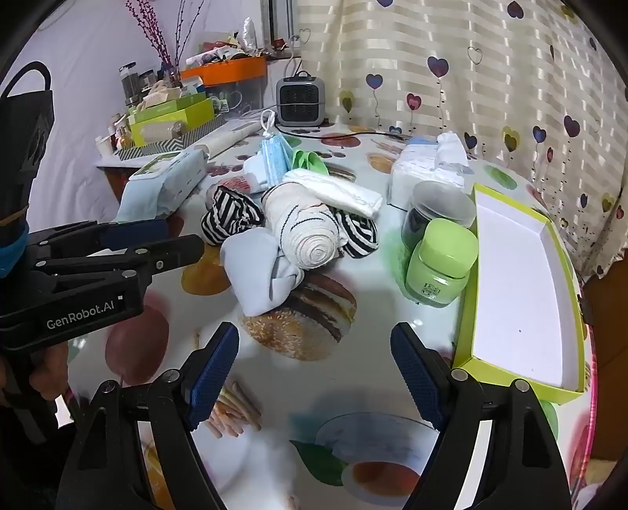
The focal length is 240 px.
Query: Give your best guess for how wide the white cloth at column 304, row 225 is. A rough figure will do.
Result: about 44 millimetres
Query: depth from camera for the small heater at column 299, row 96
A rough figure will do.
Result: about 477 millimetres
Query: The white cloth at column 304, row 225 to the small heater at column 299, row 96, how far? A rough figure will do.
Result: about 487 millimetres
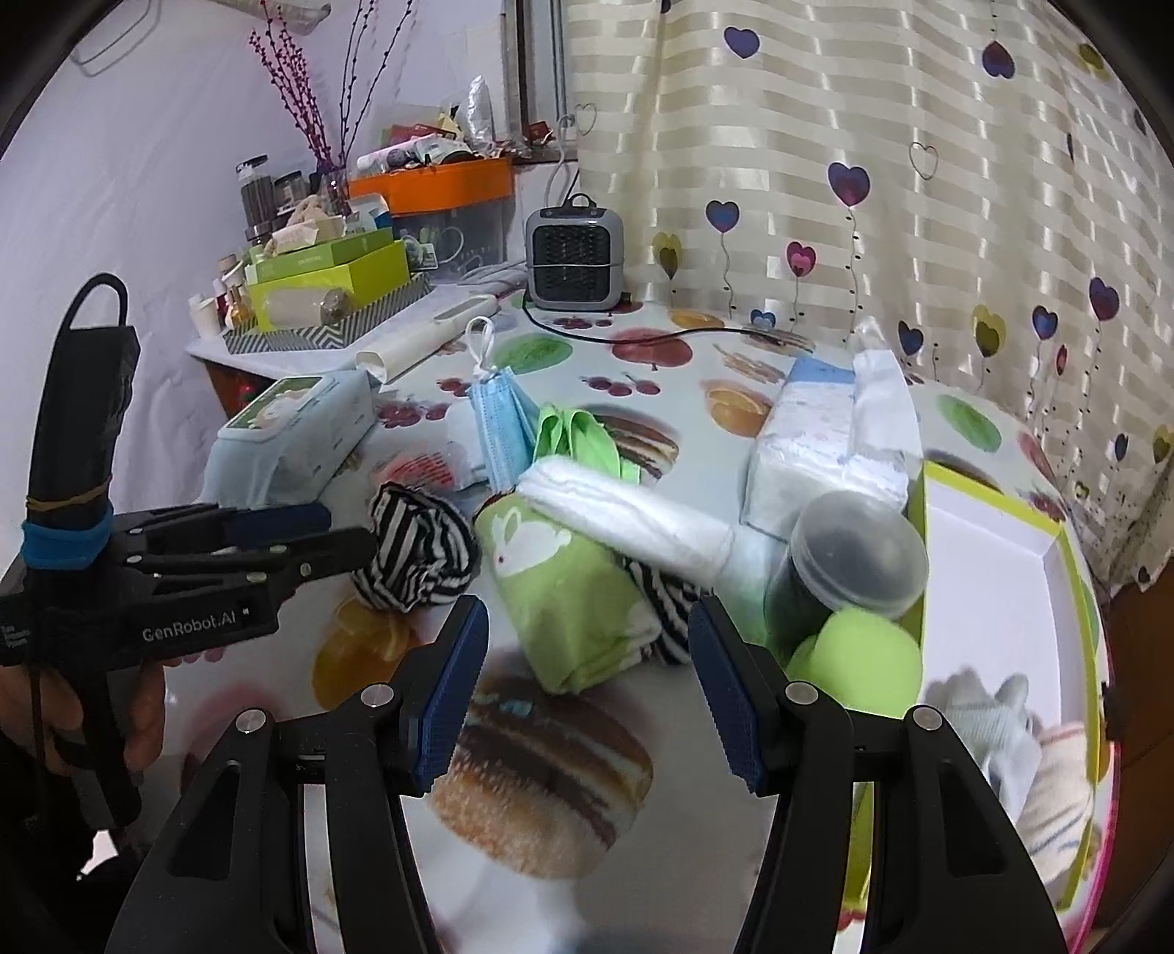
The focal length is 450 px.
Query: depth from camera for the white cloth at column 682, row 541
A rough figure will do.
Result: about 185 millimetres
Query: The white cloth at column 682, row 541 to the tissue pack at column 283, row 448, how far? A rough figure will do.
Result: about 248 millimetres
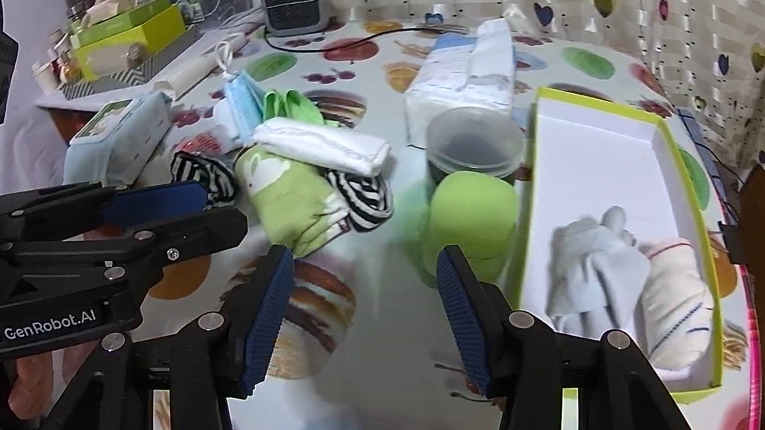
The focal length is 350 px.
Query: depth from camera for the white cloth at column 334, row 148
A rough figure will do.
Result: about 233 millimetres
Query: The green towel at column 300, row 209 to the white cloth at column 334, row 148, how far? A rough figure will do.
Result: about 48 millimetres
